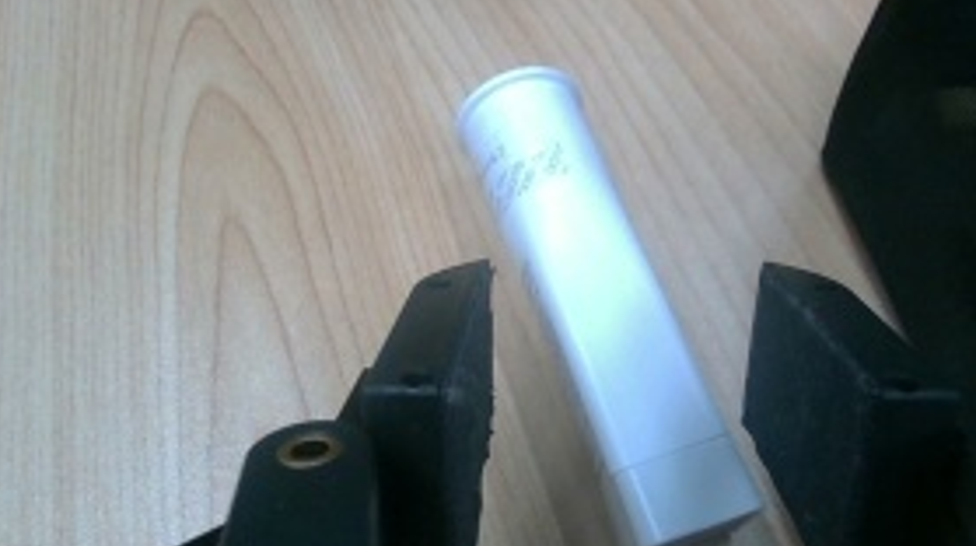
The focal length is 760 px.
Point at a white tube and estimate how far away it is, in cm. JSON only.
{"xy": [680, 488], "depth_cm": 11.0}
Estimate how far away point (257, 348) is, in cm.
14.2
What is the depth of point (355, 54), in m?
0.18
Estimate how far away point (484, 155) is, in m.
0.14
